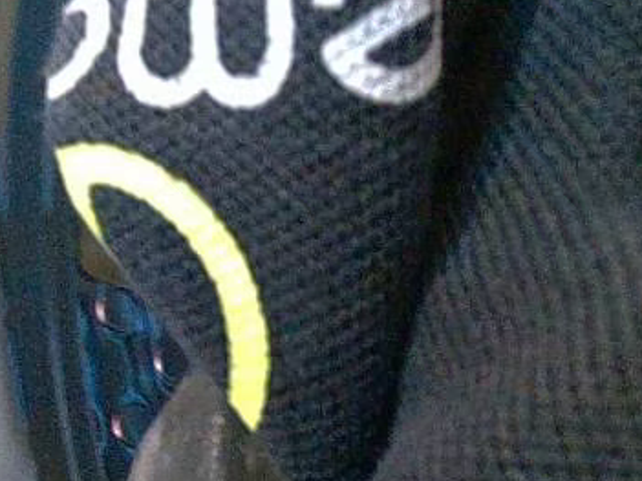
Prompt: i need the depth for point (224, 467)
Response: 62 mm.

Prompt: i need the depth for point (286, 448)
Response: 58 mm.

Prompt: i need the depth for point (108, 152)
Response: 59 mm.

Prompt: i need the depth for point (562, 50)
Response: 57 mm.

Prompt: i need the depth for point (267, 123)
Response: 55 mm.

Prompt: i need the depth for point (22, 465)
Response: 249 mm.

